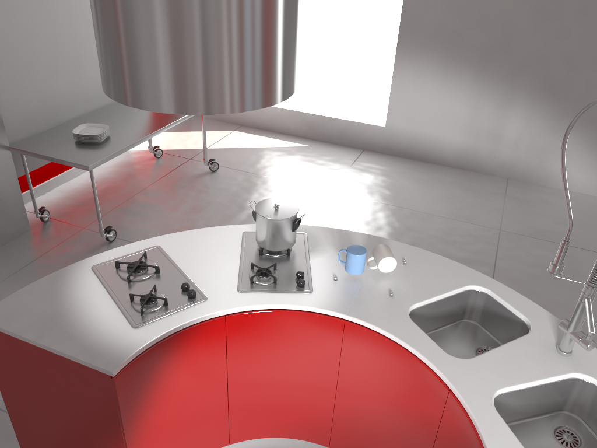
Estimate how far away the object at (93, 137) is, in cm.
379.4
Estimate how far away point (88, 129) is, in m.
3.764
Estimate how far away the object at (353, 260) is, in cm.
214.1
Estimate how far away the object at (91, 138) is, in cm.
380.0
